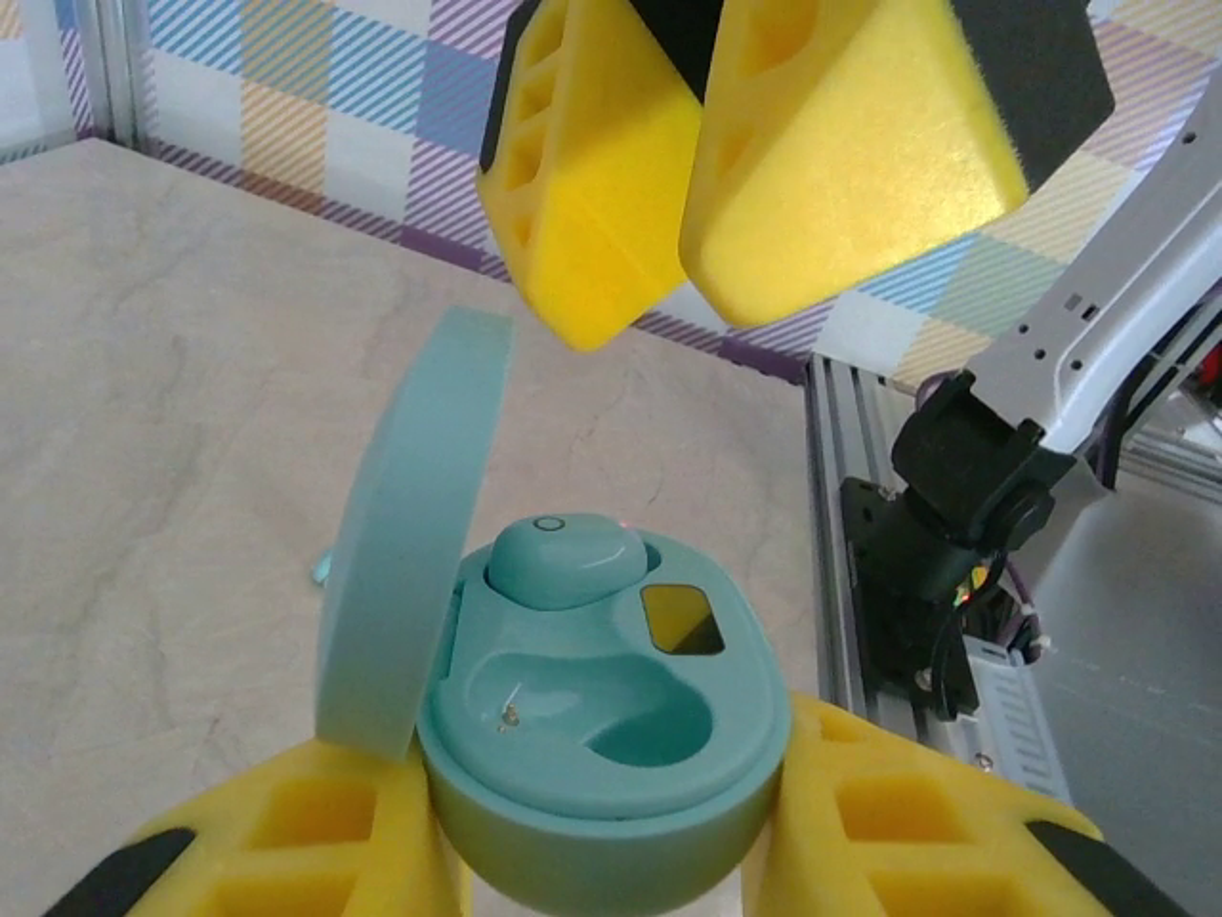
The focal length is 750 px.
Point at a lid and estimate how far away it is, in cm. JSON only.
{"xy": [409, 511], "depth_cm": 5.9}
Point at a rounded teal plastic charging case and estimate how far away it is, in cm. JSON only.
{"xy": [583, 677], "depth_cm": 8.1}
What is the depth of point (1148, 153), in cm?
62.4
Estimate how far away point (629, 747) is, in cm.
7.8
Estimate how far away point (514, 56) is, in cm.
13.4
